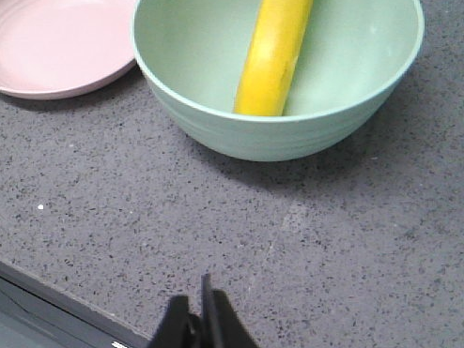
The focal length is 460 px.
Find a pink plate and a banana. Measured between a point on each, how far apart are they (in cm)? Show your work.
Pink plate: pixel (38, 44), depth ≈ 46.7 cm
Banana: pixel (284, 11), depth ≈ 35.1 cm
Gap across the image ≈ 22.4 cm
Depth gap = 46.7 - 35.1 = 11.6 cm
Distance = √(gap across the image² + depth gap²) = √(22.4² + 11.6²) = 25.2 cm
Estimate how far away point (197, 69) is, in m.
0.397
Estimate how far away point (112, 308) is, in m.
0.318
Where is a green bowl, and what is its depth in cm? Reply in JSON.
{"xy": [190, 33], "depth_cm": 39.1}
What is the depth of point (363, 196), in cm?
34.9
